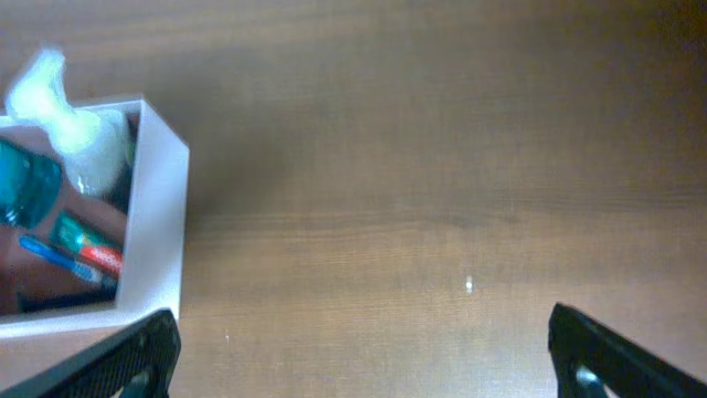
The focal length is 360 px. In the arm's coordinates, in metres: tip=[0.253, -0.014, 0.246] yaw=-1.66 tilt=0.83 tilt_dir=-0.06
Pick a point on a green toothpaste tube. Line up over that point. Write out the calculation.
Green toothpaste tube: at (74, 237)
Spot straight below the gripper: (361, 342)
Error right in the image ≈ -0.296 m
Error up in the image ≈ 0.100 m
Image right, in the arm's axes = (cos(yaw), sin(yaw)) = (cos(-1.66), sin(-1.66)) = (-0.089, -0.996)
Image up, in the arm's axes = (-sin(yaw), cos(yaw)) = (0.996, -0.089)
Move = error right × image right + error up × image up = -0.296 × (-0.089, -0.996) + 0.100 × (0.996, -0.089) = (0.126, 0.286) m
Goal = tip + move = (0.253, -0.014) + (0.126, 0.286) = (0.379, 0.272) m
Distance to move = √(0.126² + 0.286²) = 0.313 m
Lined up already (within 0.02 m)? 0.313 ≥ 0.02, so no
